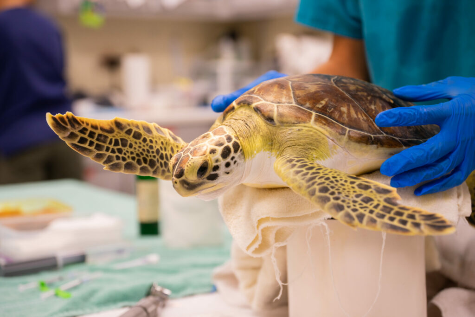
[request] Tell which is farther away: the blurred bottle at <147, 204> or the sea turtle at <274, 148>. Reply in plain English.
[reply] Of the blurred bottle at <147, 204> and the sea turtle at <274, 148>, the one with the larger depth is the blurred bottle.
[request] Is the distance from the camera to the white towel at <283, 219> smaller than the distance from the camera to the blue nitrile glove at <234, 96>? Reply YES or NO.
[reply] YES
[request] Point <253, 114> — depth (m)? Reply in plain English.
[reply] In this image, the depth of point <253, 114> is roughly 0.925m.
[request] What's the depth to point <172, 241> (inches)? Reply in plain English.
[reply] The distance from the camera to point <172, 241> is 55.1in.
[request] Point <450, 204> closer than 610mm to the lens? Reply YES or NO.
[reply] NO
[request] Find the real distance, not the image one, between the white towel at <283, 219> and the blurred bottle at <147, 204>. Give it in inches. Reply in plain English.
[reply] The 3D distance between the white towel at <283, 219> and the blurred bottle at <147, 204> comes to 27.0in.
